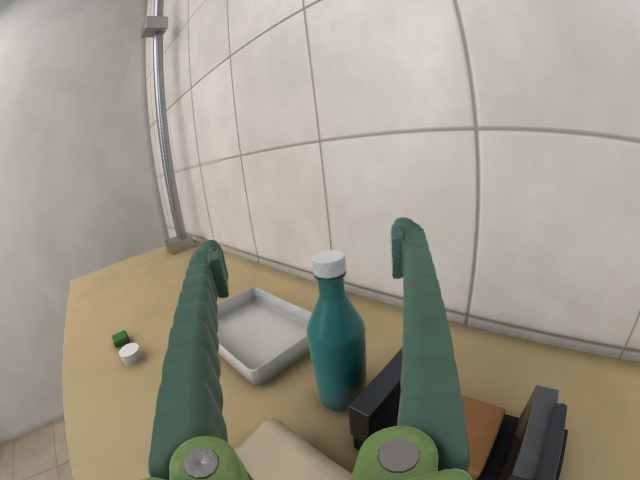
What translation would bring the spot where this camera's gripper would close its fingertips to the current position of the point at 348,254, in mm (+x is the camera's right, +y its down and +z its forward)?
(69, 20, 331)

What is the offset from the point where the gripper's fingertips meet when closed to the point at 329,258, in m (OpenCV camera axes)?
(0.019, 0.008, 0.024)

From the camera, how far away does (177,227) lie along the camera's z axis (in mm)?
1021

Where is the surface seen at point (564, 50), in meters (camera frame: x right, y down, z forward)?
(0.312, -0.242, 0.193)

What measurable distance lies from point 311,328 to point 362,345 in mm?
57

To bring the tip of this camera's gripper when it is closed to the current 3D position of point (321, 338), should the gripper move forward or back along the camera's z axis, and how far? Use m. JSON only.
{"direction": "forward", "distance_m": 0.030}

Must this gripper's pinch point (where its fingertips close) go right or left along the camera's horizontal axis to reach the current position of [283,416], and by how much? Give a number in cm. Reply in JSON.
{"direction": "left", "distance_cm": 3.5}

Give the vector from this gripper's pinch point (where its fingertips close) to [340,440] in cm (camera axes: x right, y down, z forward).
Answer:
(3.4, 21.8, 2.3)

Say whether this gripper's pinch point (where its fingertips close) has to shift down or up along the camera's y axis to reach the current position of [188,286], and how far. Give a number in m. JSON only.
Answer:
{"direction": "down", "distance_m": 0.019}

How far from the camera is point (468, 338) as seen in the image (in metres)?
0.387

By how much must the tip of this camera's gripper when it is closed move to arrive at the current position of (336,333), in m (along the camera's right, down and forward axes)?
(0.027, 0.082, 0.027)

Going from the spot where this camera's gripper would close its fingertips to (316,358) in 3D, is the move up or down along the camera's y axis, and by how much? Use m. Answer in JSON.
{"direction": "down", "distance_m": 0.117}

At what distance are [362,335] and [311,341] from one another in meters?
0.053

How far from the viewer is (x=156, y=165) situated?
1.347 meters

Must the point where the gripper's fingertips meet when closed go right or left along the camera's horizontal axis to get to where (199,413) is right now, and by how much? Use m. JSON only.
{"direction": "left", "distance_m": 0.025}

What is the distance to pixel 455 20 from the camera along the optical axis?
10.89 inches

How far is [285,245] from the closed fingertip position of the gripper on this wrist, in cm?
47.6

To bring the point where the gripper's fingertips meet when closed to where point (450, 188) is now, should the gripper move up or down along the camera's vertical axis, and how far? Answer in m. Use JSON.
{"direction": "up", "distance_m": 0.087}

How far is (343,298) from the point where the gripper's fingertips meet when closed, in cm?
6.9

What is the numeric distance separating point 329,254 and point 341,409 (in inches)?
7.62
